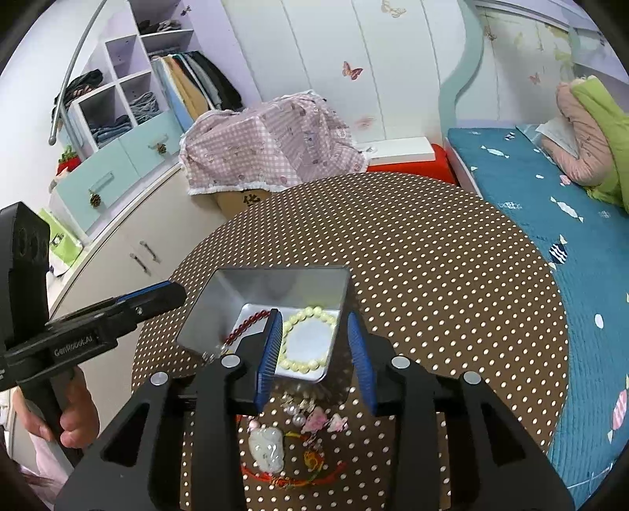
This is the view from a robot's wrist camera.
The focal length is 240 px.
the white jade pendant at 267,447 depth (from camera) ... 0.15 m.
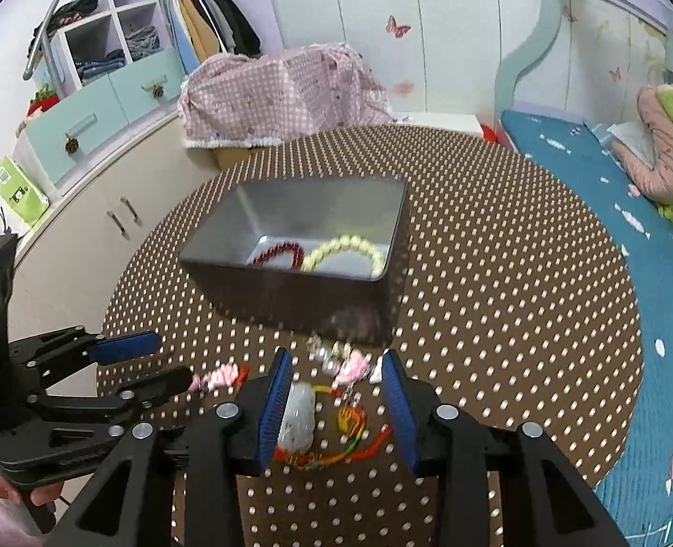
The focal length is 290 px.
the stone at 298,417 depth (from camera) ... 0.15 m.
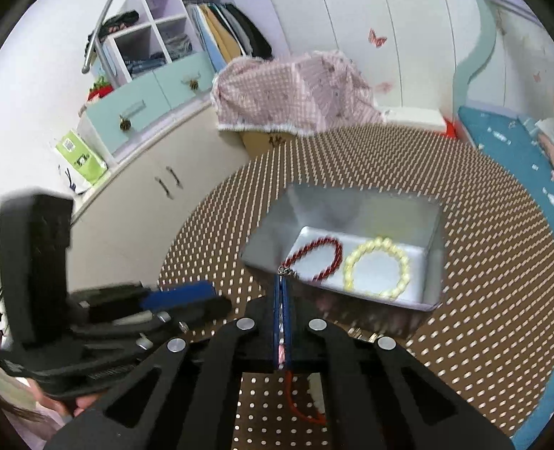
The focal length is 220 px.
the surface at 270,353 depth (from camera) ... 0.07 m.
